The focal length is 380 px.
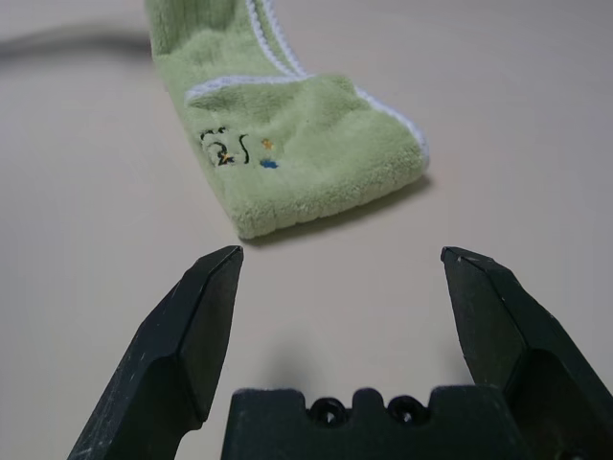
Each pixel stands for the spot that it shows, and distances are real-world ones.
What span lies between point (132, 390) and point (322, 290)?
0.114 m

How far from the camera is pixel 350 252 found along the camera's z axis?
195 mm

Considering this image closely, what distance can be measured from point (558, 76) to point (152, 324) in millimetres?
461

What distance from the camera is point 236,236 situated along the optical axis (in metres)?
0.201

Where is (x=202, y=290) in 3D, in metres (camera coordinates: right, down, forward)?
(-0.025, 0.015, 0.096)

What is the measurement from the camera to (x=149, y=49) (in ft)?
1.208

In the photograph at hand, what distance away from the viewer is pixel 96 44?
37.0 cm

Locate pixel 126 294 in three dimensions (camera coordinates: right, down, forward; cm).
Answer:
(-7.9, 2.9, 16.9)

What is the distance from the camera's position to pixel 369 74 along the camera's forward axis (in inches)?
14.01

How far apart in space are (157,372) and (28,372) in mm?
102

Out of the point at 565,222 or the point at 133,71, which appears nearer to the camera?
the point at 565,222

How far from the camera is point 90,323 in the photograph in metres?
0.158

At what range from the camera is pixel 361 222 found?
21.2 cm

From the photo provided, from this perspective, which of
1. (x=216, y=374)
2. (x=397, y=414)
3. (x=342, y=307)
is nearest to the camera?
(x=397, y=414)

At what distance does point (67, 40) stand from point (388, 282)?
39.5 cm

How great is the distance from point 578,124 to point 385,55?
0.190 metres

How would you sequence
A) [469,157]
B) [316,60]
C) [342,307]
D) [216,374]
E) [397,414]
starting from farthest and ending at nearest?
1. [316,60]
2. [469,157]
3. [342,307]
4. [216,374]
5. [397,414]

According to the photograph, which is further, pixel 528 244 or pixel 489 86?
pixel 489 86

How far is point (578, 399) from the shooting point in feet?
0.228

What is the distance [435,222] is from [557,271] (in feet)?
0.217

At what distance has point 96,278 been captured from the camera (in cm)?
17.4

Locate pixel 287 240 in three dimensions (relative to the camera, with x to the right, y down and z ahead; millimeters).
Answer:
(-8, 5, 200)

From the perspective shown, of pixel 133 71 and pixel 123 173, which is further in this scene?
pixel 133 71
